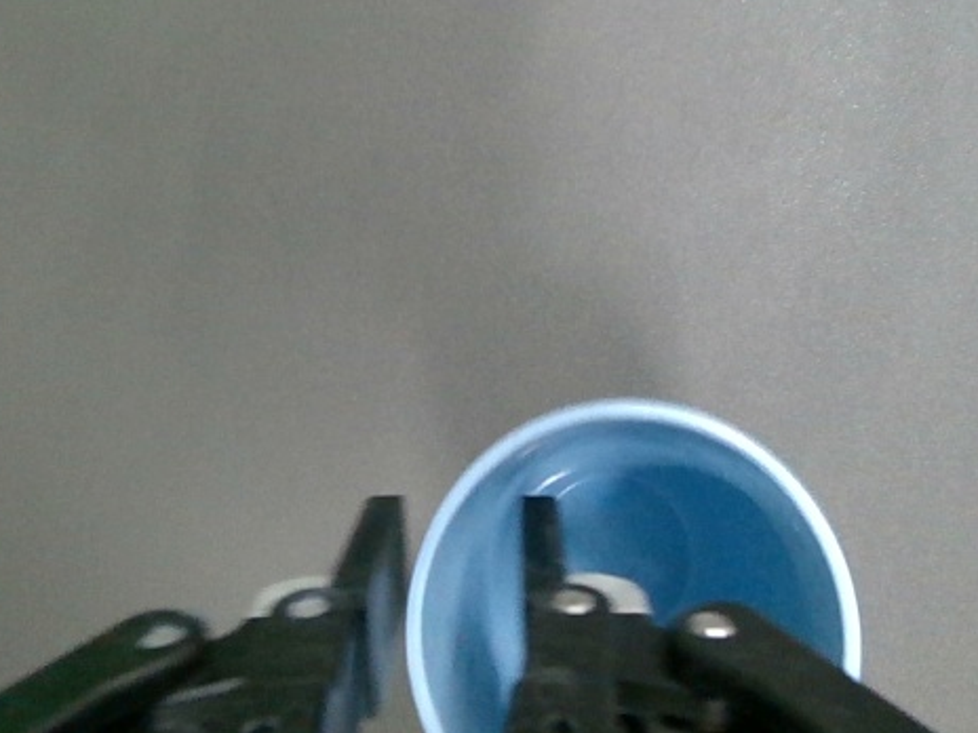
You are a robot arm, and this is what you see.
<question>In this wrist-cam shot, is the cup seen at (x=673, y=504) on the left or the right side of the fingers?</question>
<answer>That's right.</answer>
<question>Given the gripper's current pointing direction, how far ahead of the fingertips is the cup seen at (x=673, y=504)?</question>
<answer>5.6 centimetres ahead.</answer>
